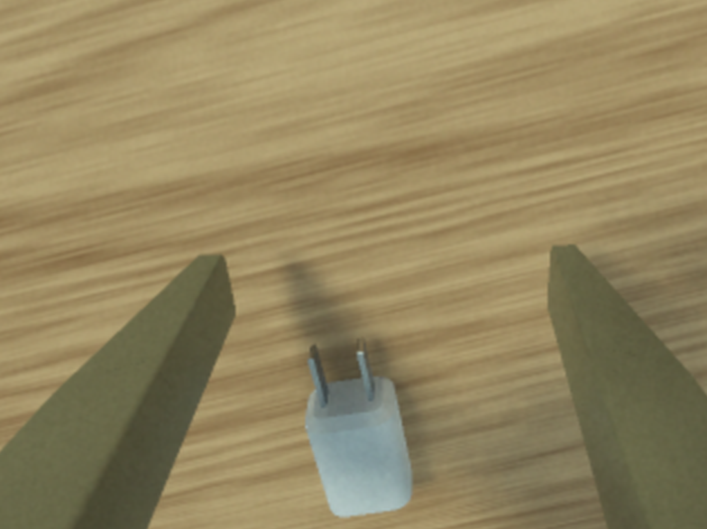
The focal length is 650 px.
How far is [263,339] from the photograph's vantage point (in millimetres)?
186

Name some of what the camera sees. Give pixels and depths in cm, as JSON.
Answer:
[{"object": "plug", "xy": [357, 440], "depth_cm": 17.8}]

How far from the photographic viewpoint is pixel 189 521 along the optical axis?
0.743 feet

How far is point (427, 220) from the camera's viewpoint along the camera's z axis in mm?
163

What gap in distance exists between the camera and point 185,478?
216 millimetres

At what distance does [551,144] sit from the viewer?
0.492 ft
